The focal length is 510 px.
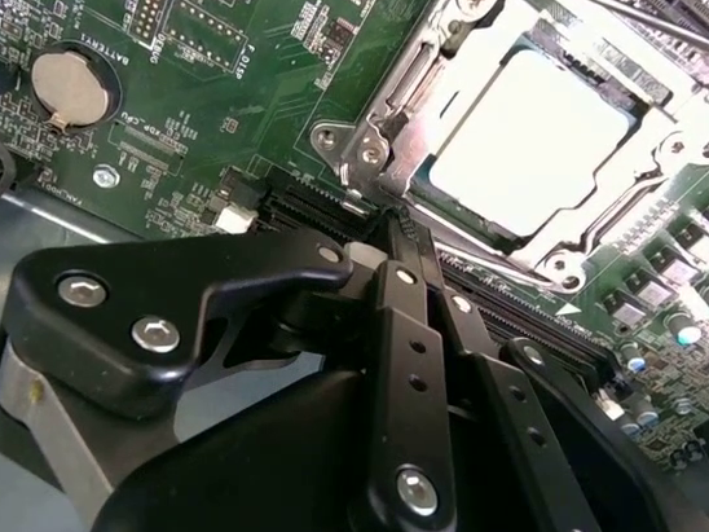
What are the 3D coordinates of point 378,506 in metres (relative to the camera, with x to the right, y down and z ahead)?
(0.003, 0.029, 0.060)

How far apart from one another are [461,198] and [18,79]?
12.9 centimetres

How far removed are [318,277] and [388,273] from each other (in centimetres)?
1.8

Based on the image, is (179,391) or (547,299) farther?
(547,299)

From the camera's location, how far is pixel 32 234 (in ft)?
0.519

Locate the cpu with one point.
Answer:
[528,133]

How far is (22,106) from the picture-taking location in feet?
0.488

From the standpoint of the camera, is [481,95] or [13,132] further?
[13,132]

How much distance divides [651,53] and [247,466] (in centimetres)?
13.7

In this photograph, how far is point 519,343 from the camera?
0.398 ft

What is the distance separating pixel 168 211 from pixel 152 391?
0.107 meters

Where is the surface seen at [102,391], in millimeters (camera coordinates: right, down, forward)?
(-34, 17, 69)

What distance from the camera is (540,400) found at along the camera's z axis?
0.108 metres

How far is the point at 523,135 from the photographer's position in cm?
13.7

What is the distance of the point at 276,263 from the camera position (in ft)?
0.340

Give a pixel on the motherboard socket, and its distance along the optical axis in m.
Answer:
(492, 150), 0.140 m

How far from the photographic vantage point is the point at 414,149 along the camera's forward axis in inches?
5.58

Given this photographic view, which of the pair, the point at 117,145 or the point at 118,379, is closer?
the point at 118,379

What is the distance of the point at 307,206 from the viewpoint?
0.156 m
